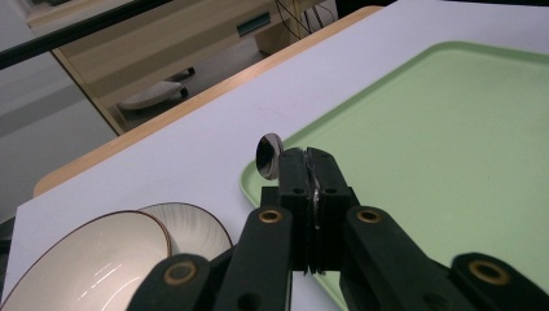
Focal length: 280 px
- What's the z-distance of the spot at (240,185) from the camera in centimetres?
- approximately 29.0 cm
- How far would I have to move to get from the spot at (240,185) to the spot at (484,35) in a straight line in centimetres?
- approximately 42.2 cm
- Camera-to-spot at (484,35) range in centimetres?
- approximately 41.2 cm
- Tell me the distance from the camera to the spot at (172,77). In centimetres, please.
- approximately 206.8 cm
